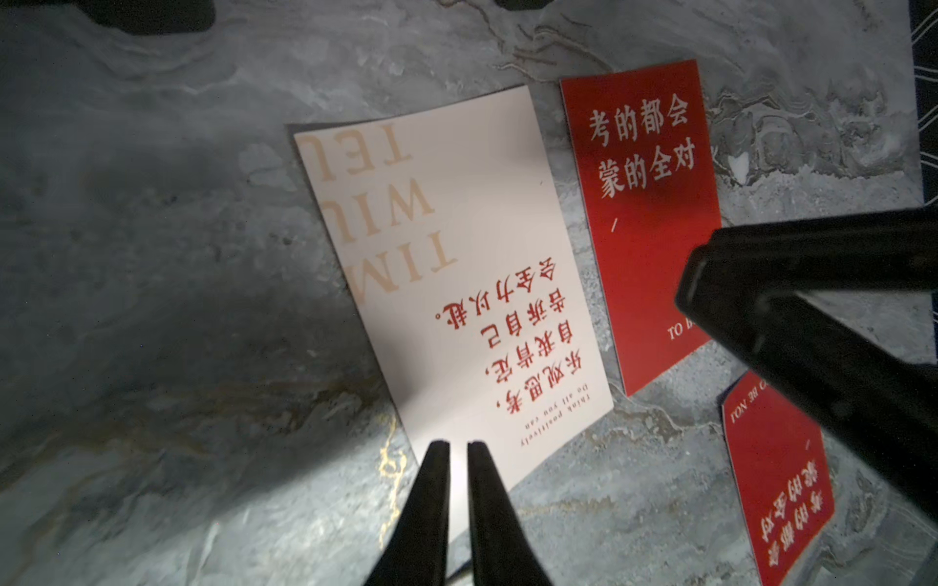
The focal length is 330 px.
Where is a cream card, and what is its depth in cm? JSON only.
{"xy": [435, 192], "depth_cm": 12.3}
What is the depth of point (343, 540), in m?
0.111
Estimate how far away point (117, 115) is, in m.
0.087
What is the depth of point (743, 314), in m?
0.069
